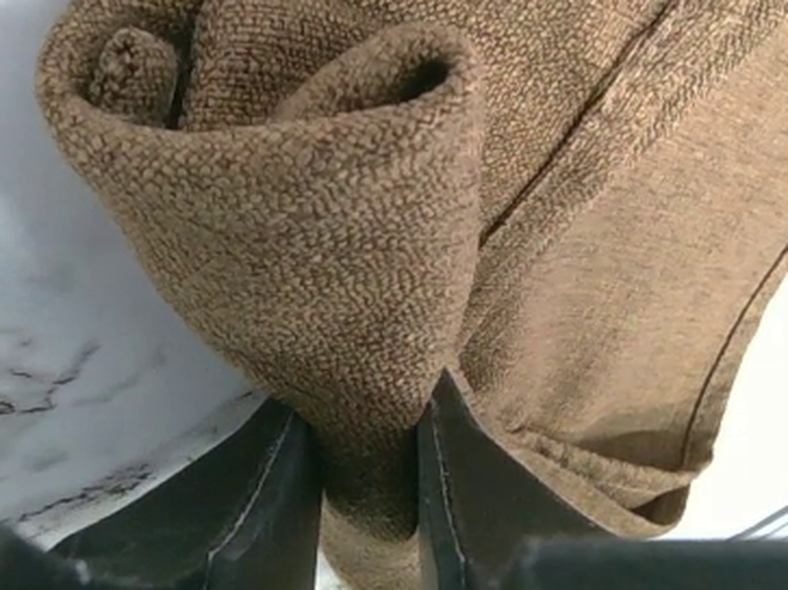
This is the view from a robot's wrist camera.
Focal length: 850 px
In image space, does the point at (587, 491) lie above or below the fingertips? In the frame, the point at (587, 491) is below the fingertips.
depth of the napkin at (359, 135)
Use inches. The depth at the napkin at (359, 135) is 3.4 in.
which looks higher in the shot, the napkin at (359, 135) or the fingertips The napkin at (359, 135) is higher in the shot.
